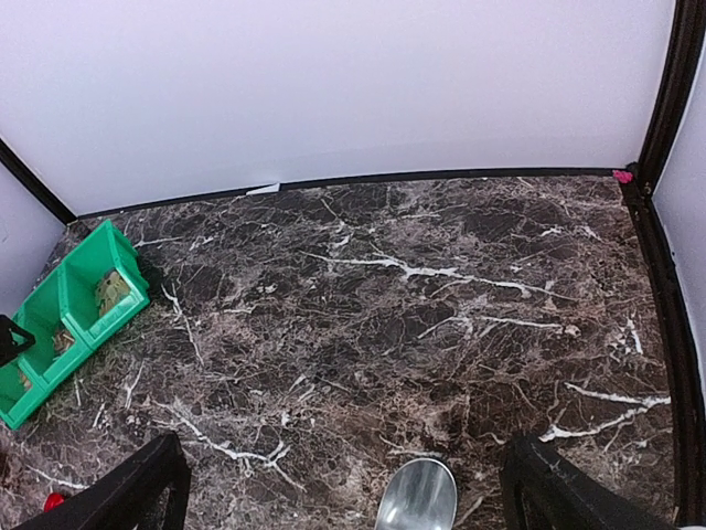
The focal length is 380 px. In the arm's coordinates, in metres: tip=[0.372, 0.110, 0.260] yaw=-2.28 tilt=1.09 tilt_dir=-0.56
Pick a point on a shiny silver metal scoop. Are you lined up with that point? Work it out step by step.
Shiny silver metal scoop: at (420, 494)
Going straight down, the gripper lands at: (414, 484)
Gap right in the image ≈ 0.004 m
Gap up in the image ≈ -0.008 m
Image right, in the arm's axes = (cos(yaw), sin(yaw)) = (cos(-2.28), sin(-2.28)) = (-0.651, -0.759)
Image up, in the arm's axes = (-sin(yaw), cos(yaw)) = (0.759, -0.651)
Move = gap right · image right + gap up · image up = 0.004 · (-0.651, -0.759) + (-0.008) · (0.759, -0.651) = (-0.009, 0.002) m
New position = tip + move = (0.372, 0.110) + (-0.009, 0.002) = (0.363, 0.112) m
Distance to move = √((-0.009)² + 0.002²) = 0.009 m
Lined up (within 0.02 m)? 0.009 < 0.02, so yes
